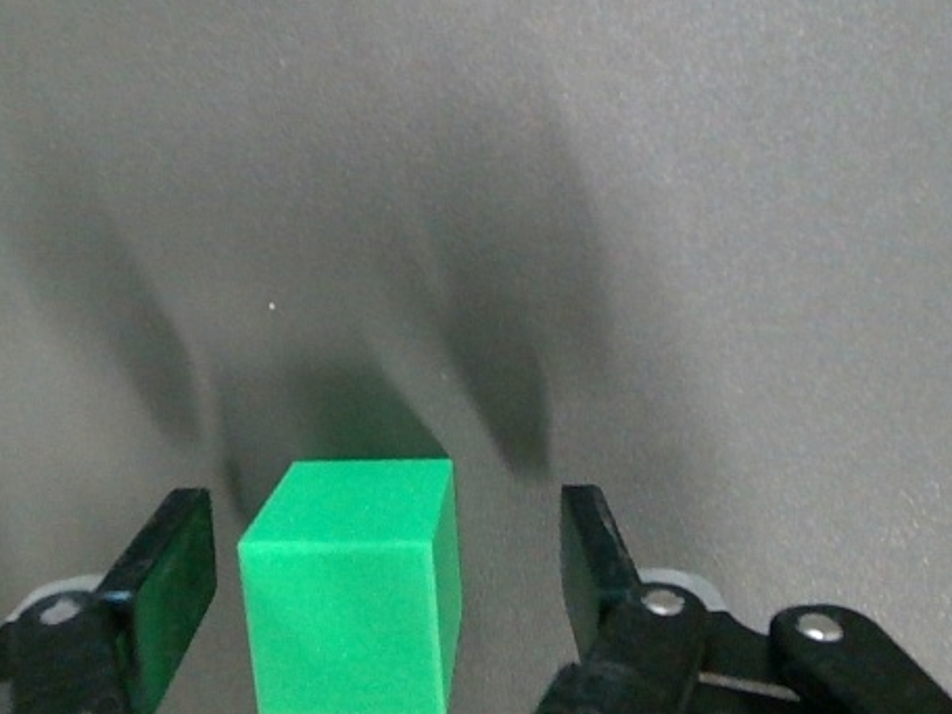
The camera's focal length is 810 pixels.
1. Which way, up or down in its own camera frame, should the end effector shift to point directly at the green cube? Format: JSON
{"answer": "up"}
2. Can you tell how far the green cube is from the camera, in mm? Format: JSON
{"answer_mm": 129}
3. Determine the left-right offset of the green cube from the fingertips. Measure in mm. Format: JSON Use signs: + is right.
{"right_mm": -4}
